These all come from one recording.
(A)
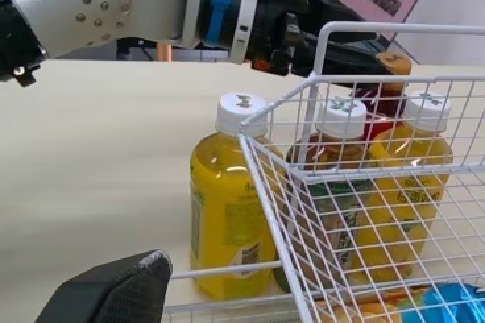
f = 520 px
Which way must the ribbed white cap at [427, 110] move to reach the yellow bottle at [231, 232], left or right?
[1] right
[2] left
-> 2
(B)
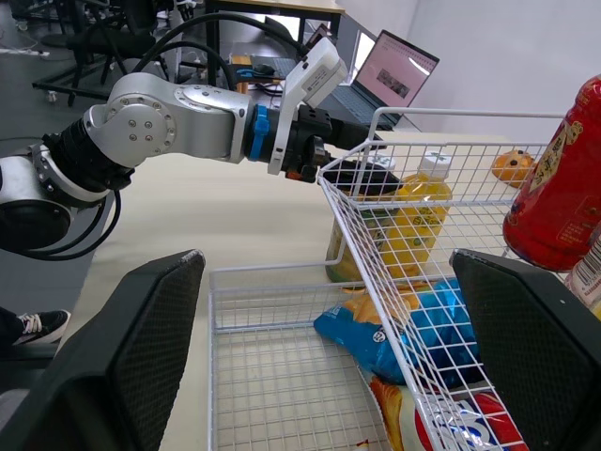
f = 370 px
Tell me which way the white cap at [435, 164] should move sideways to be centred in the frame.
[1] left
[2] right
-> 1
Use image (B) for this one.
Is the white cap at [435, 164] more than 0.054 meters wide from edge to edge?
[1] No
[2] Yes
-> 1
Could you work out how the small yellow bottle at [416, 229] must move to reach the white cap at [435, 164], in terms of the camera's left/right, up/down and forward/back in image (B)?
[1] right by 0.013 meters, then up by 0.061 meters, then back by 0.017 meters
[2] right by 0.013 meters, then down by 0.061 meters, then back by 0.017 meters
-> 1
